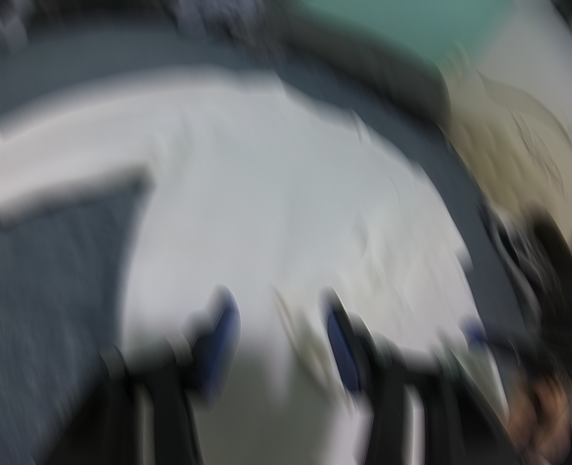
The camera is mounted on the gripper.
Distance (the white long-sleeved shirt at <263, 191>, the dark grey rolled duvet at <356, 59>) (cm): 79.0
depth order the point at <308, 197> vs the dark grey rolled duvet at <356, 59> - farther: dark grey rolled duvet at <356, 59>
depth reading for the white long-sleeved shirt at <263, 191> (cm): 19.0
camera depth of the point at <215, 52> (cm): 38.3
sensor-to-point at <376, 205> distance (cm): 26.9
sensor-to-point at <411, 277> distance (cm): 22.8
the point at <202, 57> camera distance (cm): 34.0
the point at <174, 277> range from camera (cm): 12.5
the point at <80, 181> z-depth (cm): 11.6
